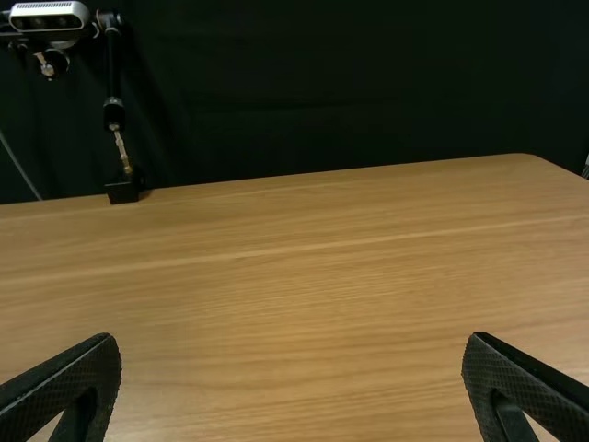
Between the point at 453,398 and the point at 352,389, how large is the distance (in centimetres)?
6.9

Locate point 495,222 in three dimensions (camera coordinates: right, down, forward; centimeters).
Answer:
(25.7, 0.0, 44.0)

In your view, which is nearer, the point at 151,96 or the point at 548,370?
the point at 548,370

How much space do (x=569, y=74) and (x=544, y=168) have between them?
0.231 meters

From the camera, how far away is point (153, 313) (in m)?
0.344

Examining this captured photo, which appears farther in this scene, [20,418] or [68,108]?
[68,108]

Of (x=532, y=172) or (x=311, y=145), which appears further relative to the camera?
(x=311, y=145)

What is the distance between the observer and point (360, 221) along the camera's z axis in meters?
0.468

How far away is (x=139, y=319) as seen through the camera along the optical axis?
0.337m

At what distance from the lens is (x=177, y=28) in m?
0.602

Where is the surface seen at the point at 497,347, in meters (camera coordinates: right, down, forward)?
(0.047, 0.028, 0.080)

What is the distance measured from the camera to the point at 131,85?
0.642 m

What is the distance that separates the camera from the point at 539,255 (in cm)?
37.6

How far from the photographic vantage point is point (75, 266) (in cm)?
42.7

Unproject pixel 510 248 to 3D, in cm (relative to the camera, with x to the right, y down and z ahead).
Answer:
(24.5, 2.8, 39.2)

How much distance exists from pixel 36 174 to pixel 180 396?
24.65 inches

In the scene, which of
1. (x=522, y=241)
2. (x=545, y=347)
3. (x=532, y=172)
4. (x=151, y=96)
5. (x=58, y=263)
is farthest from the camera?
(x=151, y=96)

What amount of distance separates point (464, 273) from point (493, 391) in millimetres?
310

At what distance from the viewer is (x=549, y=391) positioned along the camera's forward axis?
6.3cm

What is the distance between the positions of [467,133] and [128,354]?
0.695 meters

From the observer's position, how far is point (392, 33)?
0.615 m

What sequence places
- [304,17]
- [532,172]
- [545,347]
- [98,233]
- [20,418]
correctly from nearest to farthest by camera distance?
1. [20,418]
2. [545,347]
3. [98,233]
4. [532,172]
5. [304,17]

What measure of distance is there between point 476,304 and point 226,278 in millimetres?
245
